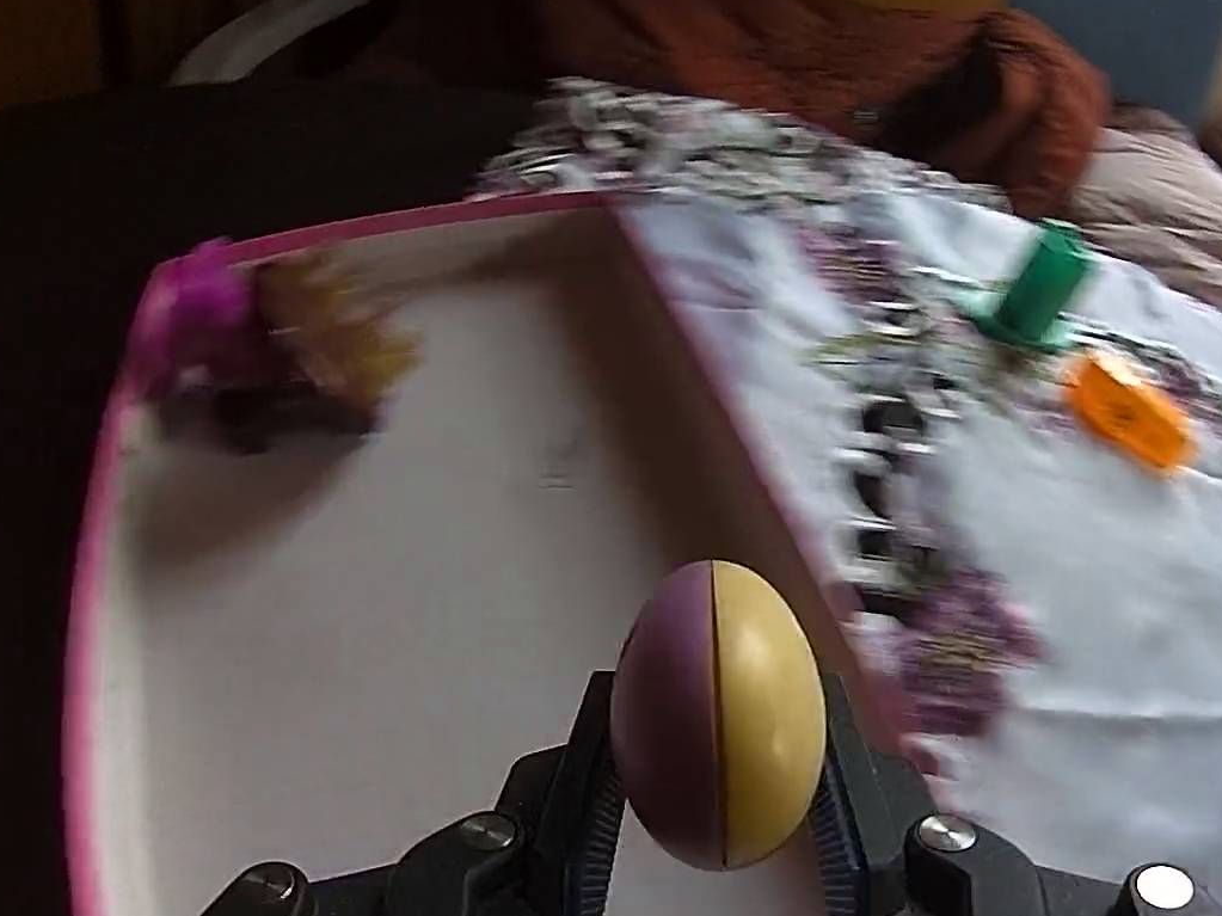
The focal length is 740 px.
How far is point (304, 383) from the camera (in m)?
0.183
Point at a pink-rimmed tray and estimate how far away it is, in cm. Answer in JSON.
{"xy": [88, 548], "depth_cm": 14.3}
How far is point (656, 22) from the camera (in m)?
0.586
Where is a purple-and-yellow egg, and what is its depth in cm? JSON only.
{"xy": [719, 715], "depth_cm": 7.9}
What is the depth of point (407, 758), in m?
0.161
